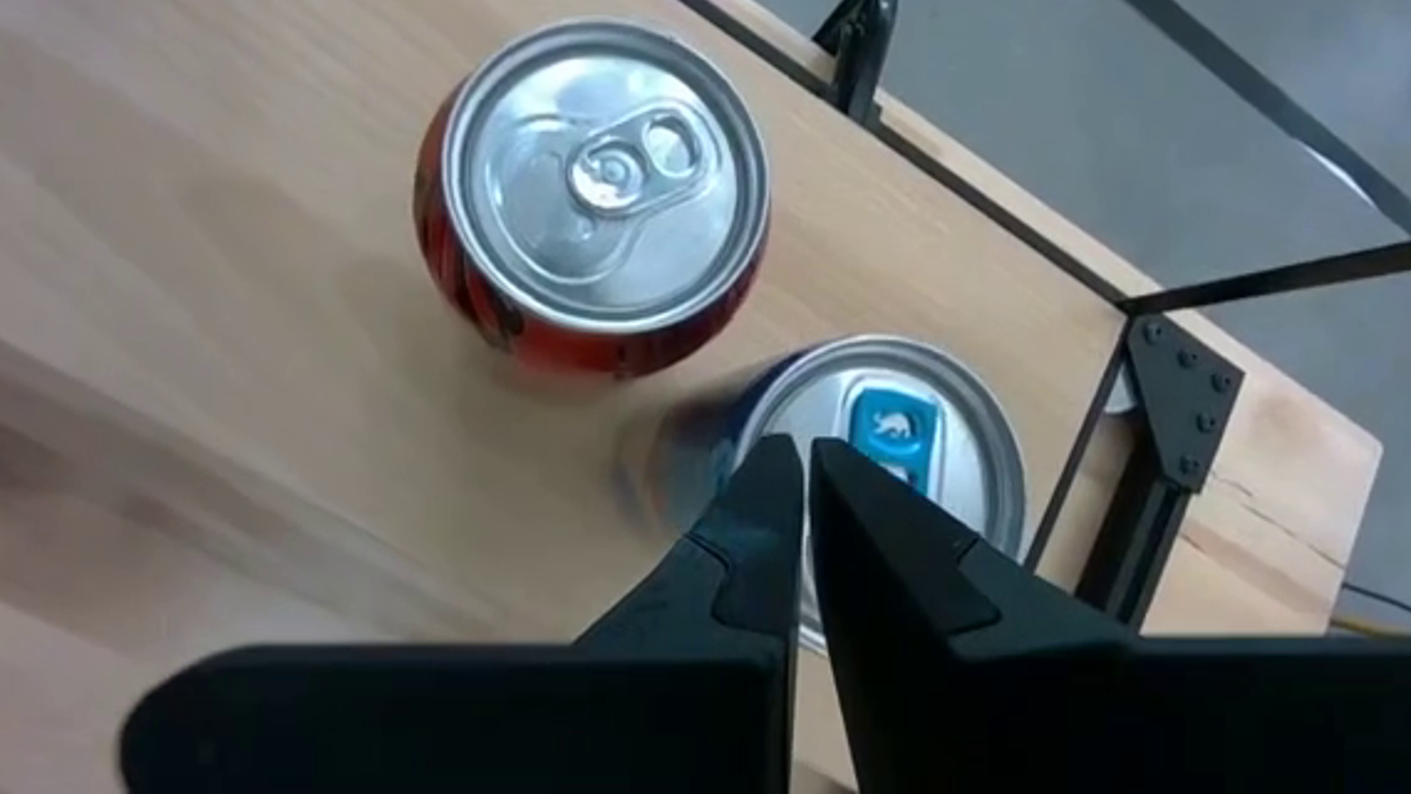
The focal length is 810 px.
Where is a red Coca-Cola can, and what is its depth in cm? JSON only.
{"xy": [591, 197], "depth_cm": 13.2}
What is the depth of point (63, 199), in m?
0.217
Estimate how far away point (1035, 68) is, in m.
1.365
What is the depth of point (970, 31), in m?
1.337
